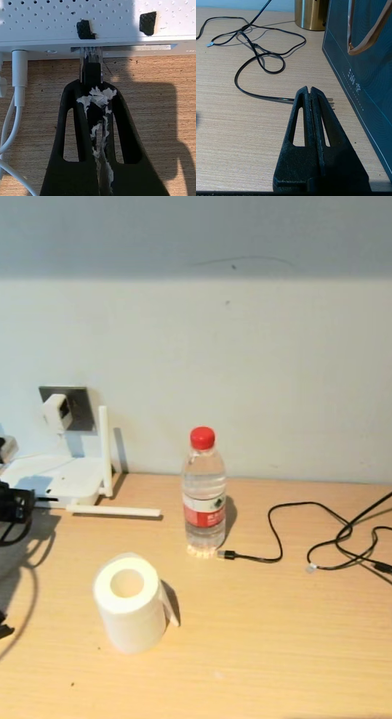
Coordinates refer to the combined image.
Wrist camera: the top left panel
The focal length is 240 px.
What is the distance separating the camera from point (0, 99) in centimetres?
14.7

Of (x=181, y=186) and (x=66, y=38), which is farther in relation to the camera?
(x=181, y=186)

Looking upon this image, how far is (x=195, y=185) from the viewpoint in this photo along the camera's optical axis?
0.498 feet

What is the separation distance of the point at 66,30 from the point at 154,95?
69 mm

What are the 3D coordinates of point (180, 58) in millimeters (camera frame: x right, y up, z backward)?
(50, 25, -156)

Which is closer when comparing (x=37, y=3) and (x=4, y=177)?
(x=37, y=3)

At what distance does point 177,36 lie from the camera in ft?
0.393

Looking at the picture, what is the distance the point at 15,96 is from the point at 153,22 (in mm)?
77

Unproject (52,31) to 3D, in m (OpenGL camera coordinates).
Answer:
(-0.022, 0.032, -0.114)

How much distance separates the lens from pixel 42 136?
0.146m

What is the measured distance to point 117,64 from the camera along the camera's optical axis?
15.3cm

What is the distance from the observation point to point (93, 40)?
4.58 inches

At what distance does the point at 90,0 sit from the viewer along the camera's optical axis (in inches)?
4.54

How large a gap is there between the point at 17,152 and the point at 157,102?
0.300ft

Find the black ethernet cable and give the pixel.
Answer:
[90, 60]

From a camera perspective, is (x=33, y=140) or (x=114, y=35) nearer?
(x=114, y=35)

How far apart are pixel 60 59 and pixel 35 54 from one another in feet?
0.071

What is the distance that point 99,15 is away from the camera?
0.380 ft
